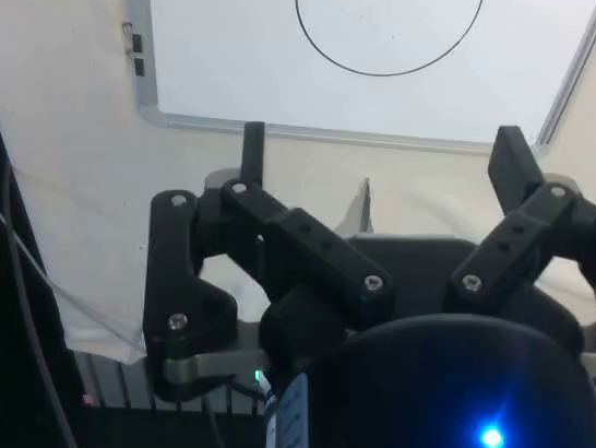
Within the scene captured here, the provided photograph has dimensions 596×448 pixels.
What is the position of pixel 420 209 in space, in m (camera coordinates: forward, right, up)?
(0.711, 0.132, 0.016)

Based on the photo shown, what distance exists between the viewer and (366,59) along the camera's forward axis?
1.910 ft

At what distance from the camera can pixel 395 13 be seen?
55.0cm

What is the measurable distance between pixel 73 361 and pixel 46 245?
25.1 centimetres

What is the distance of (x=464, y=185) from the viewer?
0.685m

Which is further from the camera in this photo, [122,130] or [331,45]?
[122,130]

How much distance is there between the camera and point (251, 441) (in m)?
1.056

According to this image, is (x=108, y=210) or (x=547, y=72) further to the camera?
(x=108, y=210)

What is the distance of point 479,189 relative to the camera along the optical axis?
0.687 metres

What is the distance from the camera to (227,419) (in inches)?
42.09

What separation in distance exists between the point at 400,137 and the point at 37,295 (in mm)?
516

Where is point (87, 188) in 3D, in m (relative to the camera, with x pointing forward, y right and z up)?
(0.723, -0.228, 0.038)

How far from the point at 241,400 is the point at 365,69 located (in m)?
0.636

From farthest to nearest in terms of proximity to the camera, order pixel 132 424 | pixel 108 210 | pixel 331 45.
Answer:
1. pixel 132 424
2. pixel 108 210
3. pixel 331 45

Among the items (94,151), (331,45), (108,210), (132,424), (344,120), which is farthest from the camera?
(132,424)

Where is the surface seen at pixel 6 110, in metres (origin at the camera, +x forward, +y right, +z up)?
(0.653, -0.284, 0.110)

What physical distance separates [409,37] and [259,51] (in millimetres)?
129

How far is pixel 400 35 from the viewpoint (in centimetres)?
56.4

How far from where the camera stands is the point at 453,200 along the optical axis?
2.297ft

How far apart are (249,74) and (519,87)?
0.241 m

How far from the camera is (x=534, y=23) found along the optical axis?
0.552 m

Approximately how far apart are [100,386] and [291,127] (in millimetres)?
591

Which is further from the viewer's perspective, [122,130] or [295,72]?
[122,130]
